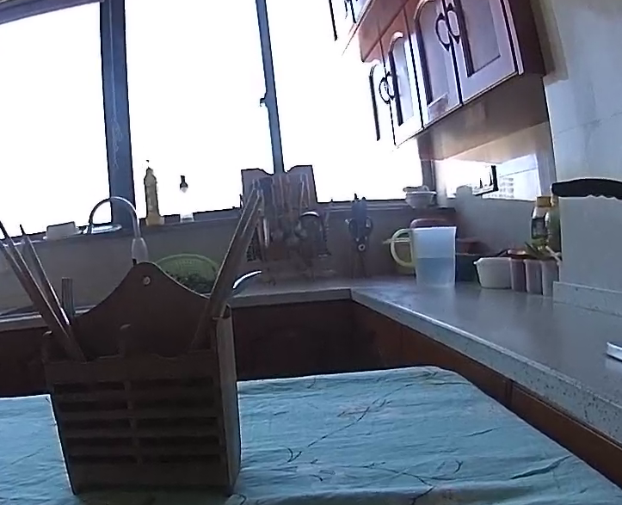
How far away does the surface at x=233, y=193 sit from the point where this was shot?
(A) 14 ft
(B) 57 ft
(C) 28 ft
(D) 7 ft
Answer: D
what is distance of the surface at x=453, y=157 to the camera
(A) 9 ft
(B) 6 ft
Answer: B
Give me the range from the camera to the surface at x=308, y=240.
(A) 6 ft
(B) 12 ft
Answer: A
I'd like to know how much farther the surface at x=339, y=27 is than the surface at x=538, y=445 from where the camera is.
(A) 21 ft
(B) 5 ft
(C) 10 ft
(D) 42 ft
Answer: B
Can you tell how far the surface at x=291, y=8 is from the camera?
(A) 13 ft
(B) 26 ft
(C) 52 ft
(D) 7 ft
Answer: D
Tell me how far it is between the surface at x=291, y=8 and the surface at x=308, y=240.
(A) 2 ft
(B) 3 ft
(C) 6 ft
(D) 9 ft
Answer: B
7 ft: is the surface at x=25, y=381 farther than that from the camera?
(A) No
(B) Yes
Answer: A
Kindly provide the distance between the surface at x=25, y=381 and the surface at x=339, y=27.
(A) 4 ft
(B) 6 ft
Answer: B
